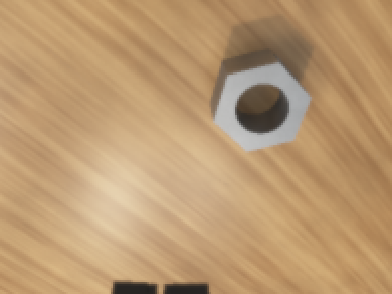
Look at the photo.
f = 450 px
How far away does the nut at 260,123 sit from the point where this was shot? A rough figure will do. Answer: The nut at 260,123 sits about 210 mm away.
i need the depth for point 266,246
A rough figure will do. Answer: Point 266,246 sits about 262 mm away.
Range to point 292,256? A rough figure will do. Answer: Close to 268 mm.
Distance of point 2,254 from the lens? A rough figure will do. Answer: Somewhere near 256 mm.
